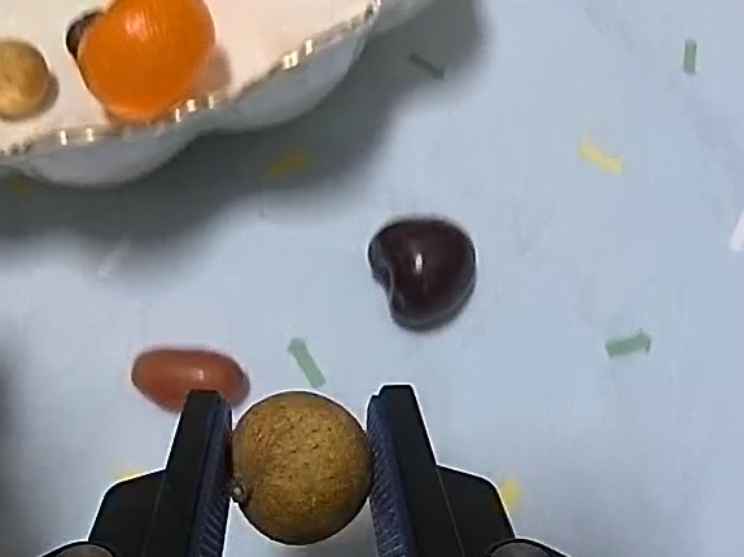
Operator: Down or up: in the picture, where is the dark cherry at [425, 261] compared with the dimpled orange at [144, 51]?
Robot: down
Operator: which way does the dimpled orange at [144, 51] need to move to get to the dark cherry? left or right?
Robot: right
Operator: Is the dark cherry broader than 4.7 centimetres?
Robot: no
